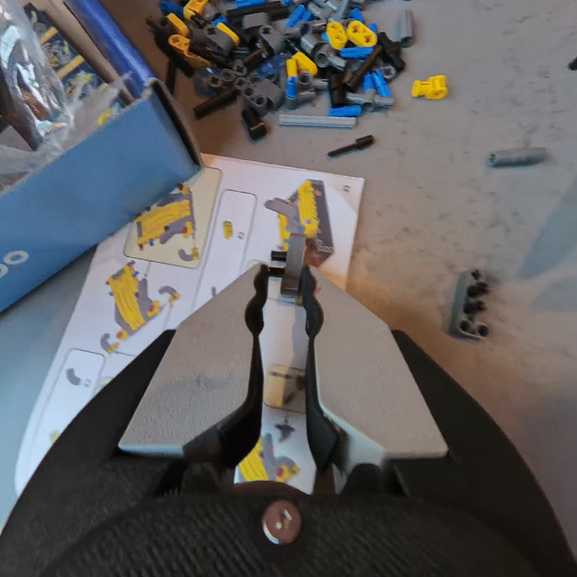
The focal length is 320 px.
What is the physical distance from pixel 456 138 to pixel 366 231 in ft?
0.22

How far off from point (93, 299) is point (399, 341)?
0.467ft

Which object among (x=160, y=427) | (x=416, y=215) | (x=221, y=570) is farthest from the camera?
(x=416, y=215)

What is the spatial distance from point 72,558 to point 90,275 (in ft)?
0.46

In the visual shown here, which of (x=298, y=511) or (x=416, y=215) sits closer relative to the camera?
(x=298, y=511)

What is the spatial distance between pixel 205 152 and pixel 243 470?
0.513ft

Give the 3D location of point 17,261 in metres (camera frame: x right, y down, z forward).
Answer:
(-0.115, -0.011, 0.136)

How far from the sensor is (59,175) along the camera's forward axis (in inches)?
4.56

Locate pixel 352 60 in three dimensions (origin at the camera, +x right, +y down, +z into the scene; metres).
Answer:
(0.034, -0.120, 0.174)

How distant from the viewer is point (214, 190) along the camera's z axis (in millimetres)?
166

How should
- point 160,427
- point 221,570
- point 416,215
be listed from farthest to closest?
point 416,215
point 160,427
point 221,570

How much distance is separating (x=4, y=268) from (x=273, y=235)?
0.12 meters

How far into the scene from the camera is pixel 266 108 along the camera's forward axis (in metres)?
0.17

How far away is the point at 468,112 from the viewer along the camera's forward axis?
0.17m

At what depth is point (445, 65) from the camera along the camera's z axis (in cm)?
17.5

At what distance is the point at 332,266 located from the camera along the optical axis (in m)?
0.16

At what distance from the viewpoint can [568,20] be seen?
17.6 centimetres

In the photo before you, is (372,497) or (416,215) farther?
(416,215)

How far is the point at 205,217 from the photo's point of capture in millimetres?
164

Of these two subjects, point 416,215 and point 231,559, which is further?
point 416,215

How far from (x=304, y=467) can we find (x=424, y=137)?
17.0cm

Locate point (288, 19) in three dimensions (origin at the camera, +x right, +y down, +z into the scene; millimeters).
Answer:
(0, -151, 185)

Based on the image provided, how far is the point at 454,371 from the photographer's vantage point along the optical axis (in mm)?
147
